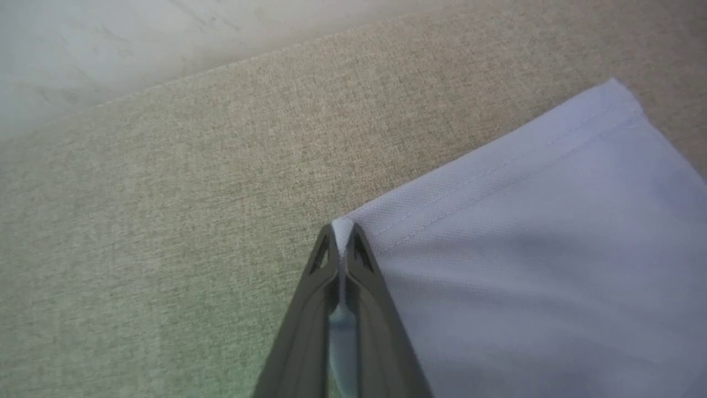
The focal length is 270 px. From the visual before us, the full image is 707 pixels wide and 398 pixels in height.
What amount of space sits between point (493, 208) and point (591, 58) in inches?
3.92

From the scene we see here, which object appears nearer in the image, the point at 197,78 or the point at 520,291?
the point at 520,291

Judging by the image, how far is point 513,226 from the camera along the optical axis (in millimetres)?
110

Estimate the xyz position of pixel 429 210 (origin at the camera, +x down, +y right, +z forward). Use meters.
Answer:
(0.008, 0.033, 0.114)

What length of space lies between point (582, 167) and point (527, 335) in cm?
7.6

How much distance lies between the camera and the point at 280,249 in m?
0.119

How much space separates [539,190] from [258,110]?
0.138 m

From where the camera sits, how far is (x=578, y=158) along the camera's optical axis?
0.118 metres

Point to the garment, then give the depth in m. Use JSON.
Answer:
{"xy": [530, 265], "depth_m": 0.106}

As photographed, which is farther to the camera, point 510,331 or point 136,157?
point 136,157

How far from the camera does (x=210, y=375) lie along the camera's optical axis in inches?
4.17

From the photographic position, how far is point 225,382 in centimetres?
10.5

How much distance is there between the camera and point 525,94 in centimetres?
12.9

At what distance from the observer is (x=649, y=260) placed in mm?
102

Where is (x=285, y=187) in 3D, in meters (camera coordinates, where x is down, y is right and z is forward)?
(-0.002, -0.030, 0.127)

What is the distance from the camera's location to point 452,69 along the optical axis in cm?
13.6

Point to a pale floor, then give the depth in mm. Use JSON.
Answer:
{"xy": [111, 44], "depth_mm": 215}

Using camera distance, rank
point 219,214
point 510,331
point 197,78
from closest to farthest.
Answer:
1. point 510,331
2. point 219,214
3. point 197,78

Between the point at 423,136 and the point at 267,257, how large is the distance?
3.52 inches
